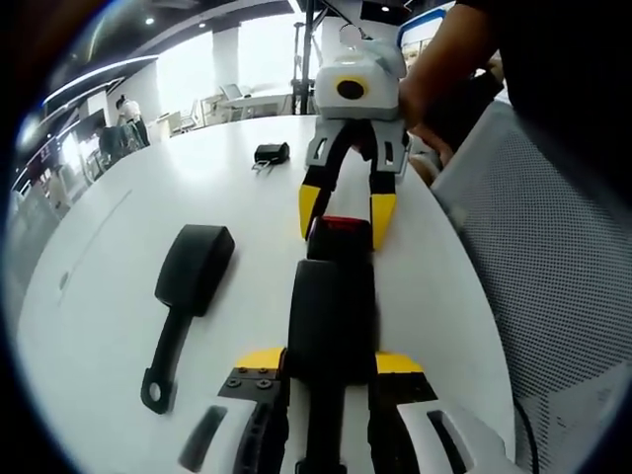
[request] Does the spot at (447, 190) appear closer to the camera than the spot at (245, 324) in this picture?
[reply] no
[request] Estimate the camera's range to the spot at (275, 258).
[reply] 174 millimeters
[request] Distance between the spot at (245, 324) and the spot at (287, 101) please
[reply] 2096 millimeters
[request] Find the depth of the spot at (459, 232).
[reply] 231 millimeters
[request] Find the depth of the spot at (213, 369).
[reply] 108 millimeters
